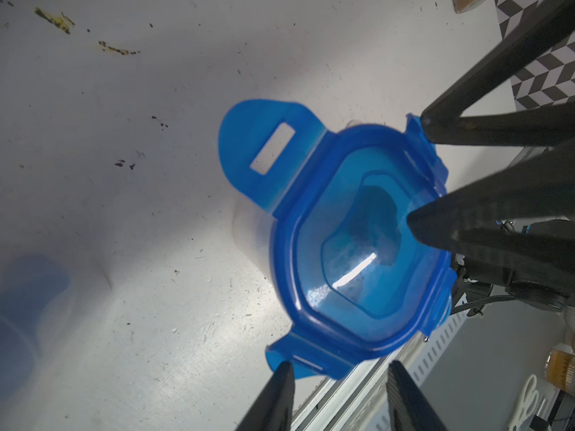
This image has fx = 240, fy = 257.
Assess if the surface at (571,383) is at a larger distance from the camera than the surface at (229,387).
yes
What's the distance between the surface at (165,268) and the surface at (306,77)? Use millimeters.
197 millimeters
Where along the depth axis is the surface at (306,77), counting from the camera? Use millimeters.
235 millimeters
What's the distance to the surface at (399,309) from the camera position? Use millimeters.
100 millimeters
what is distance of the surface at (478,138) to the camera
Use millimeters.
99 millimeters
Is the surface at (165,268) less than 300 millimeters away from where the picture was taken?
yes
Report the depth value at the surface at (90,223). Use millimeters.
183 millimeters
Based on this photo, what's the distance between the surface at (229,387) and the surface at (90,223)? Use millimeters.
159 millimeters
